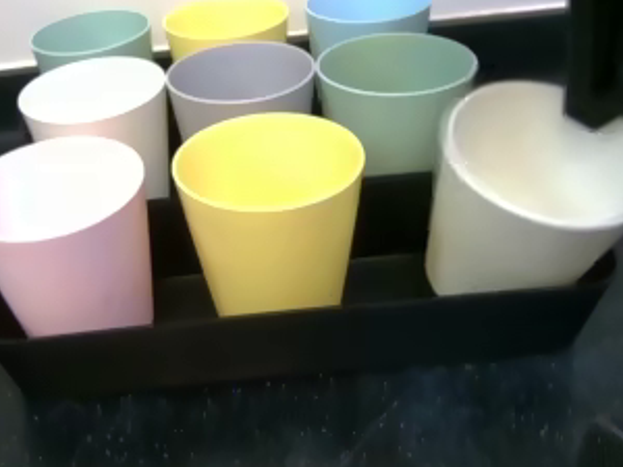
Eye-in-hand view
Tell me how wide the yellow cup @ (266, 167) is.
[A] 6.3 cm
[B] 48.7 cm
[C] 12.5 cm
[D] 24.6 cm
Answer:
[A]
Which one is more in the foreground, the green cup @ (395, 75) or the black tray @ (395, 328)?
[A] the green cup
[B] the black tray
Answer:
[B]
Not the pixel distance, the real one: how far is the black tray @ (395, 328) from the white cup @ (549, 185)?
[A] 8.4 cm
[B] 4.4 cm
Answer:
[A]
